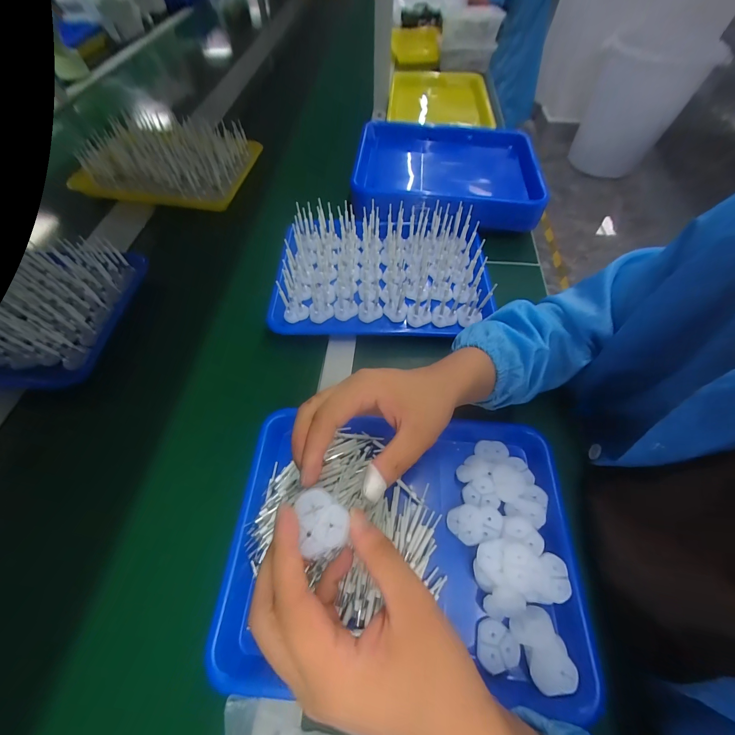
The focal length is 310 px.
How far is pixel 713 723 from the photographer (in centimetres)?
18.9

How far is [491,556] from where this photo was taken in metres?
0.298

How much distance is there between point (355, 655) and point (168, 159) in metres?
0.796

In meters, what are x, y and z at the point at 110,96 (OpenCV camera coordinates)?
(-0.948, -1.002, 1.158)

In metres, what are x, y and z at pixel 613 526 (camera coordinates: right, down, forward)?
(0.226, 0.146, 0.289)

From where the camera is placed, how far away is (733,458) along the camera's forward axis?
206mm

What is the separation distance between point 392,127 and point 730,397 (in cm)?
69.6

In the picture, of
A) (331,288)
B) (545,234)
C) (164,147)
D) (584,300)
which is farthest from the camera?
(545,234)

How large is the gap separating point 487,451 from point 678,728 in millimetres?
227

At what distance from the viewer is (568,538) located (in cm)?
30.5

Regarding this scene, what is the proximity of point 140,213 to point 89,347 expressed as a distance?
0.333 meters

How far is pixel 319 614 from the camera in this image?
0.163m

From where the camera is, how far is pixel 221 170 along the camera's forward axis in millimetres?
631

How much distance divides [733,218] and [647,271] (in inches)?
2.59

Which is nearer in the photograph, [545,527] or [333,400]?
[333,400]

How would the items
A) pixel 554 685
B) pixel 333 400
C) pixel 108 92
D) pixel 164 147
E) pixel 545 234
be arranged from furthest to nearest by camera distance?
pixel 545 234 > pixel 108 92 > pixel 164 147 > pixel 554 685 > pixel 333 400

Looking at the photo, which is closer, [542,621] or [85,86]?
[542,621]

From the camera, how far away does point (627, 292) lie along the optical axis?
293 millimetres

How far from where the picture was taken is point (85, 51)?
3.615 ft

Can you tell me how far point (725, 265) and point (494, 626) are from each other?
1.114 ft

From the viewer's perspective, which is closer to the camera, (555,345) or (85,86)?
(555,345)

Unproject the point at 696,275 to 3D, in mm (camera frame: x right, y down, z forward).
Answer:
(239, -67, 228)

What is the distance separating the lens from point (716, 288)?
217mm
